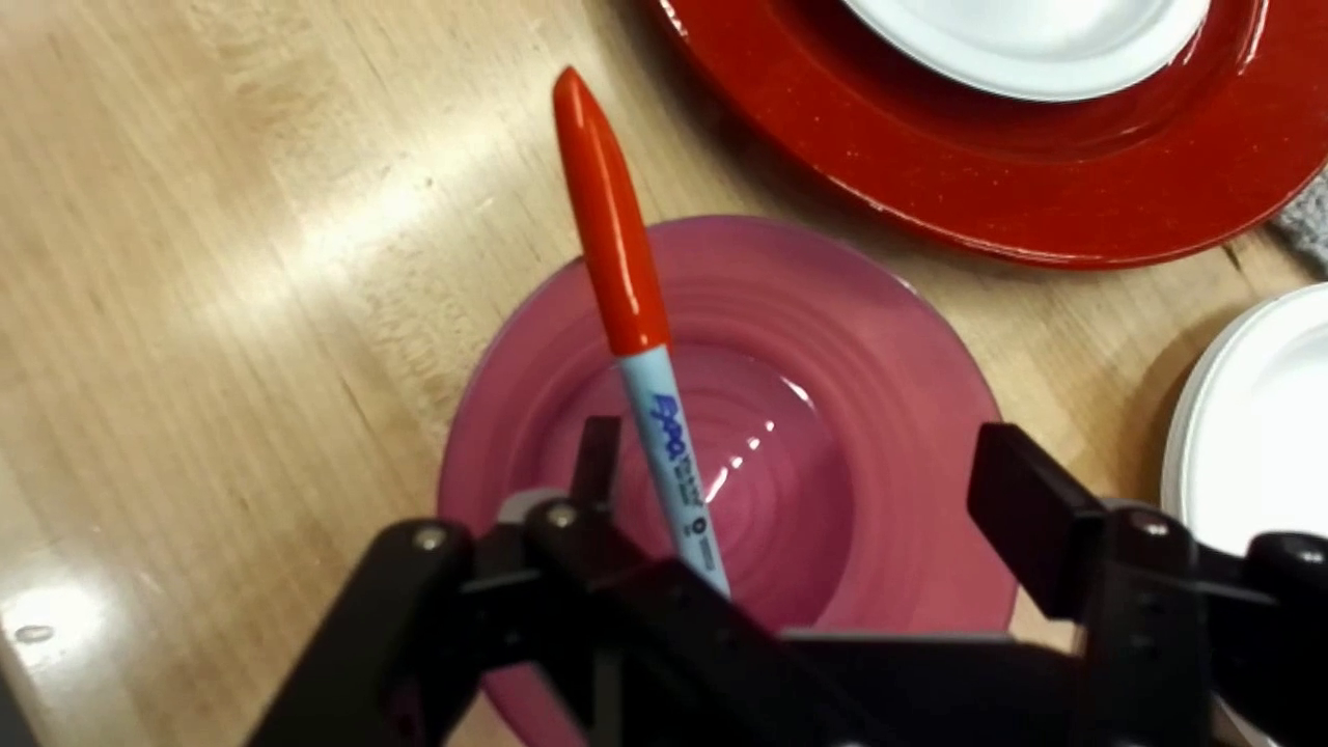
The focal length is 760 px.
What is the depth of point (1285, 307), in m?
0.22
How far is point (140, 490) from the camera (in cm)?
16.9
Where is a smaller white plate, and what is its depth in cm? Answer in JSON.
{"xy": [1040, 50], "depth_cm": 22.7}
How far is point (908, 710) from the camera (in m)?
0.08
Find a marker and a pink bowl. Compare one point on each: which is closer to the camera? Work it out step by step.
Marker: pixel (610, 226), depth ≈ 13.6 cm
Pink bowl: pixel (836, 397), depth ≈ 18.4 cm
Comparison: 13.6 < 18.4
Answer: marker
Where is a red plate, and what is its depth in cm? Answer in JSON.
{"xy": [1117, 180], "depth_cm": 21.4}
